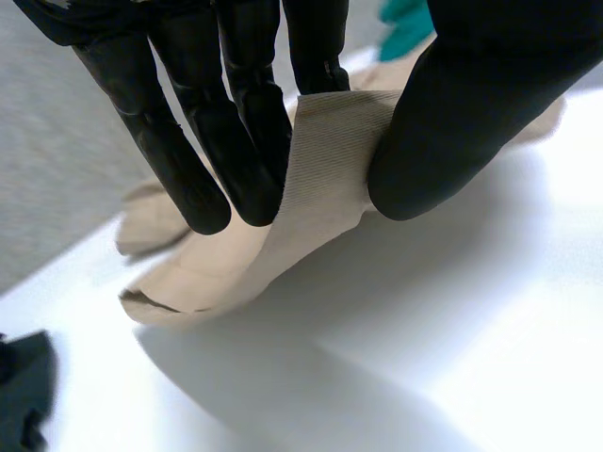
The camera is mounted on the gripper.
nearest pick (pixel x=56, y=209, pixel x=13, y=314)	pixel x=13, y=314
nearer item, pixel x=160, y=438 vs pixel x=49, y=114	pixel x=160, y=438
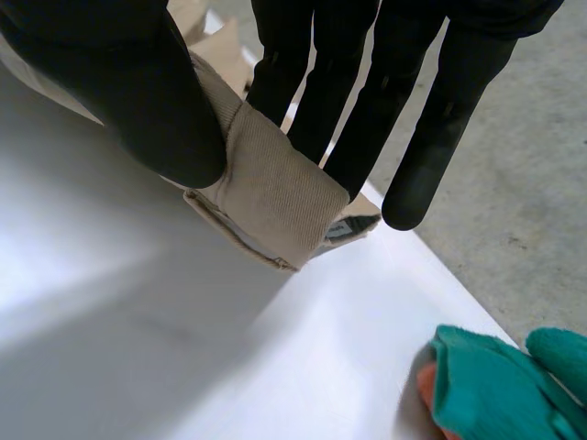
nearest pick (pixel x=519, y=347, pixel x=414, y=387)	pixel x=414, y=387
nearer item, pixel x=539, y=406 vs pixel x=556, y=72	pixel x=539, y=406
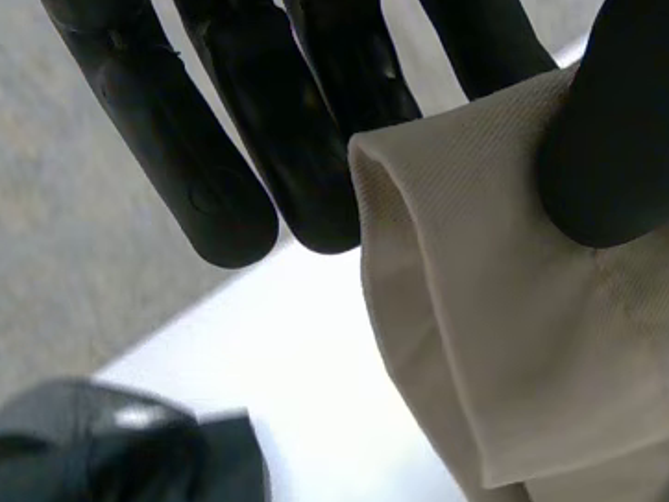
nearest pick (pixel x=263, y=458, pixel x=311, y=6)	pixel x=311, y=6
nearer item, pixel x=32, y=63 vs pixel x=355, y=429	pixel x=355, y=429
